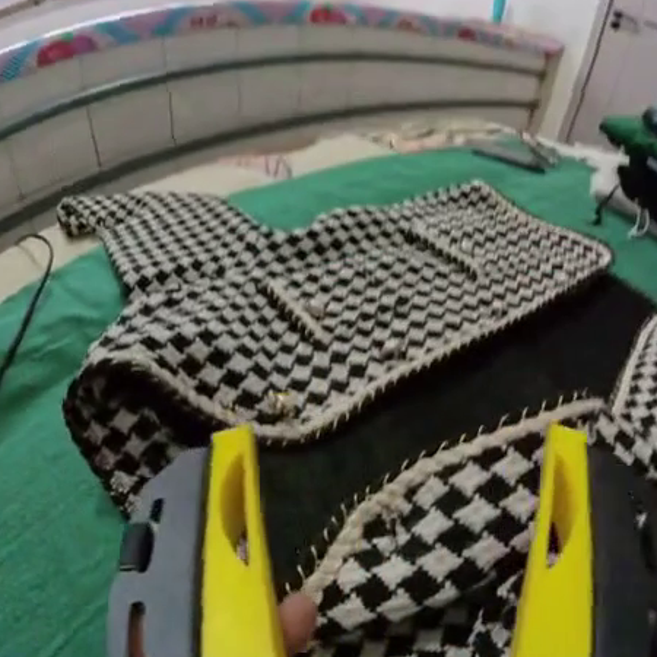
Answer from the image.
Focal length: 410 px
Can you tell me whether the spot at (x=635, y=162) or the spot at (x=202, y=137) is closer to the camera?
the spot at (x=635, y=162)

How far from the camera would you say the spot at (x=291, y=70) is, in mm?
About 1228mm.

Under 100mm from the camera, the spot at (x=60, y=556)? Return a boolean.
False

